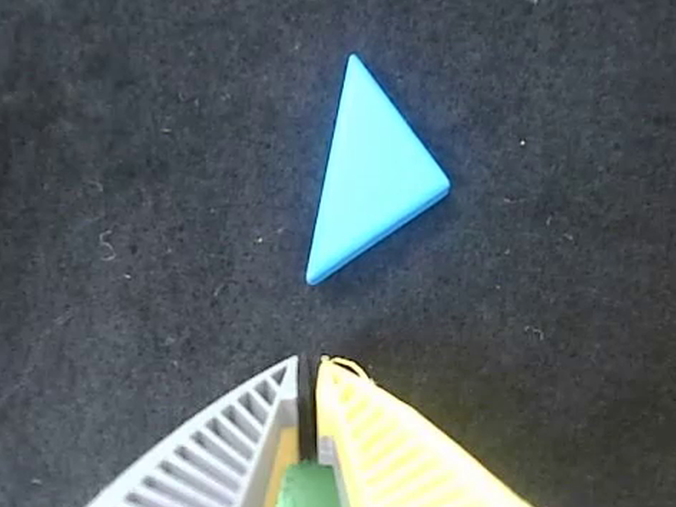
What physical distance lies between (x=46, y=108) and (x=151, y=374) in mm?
62

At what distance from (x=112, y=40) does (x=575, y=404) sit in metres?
0.123

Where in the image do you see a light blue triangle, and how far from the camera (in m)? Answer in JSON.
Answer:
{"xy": [375, 171], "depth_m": 0.127}

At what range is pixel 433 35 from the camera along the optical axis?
0.452ft

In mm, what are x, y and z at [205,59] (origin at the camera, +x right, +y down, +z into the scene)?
(-28, -42, 142)

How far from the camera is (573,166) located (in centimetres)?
13.2

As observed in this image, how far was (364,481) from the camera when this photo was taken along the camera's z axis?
0.316 feet

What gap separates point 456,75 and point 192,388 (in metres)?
0.085

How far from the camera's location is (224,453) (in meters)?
0.101

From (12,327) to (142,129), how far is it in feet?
0.165

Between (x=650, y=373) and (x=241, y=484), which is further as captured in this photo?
(x=650, y=373)

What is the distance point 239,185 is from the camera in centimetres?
13.8

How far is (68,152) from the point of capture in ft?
0.467

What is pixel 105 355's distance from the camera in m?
0.136

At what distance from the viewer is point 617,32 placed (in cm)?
13.4

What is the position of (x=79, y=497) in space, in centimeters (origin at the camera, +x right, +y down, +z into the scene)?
(-5.3, 5.0, 13.4)

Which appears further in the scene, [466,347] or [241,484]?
[466,347]
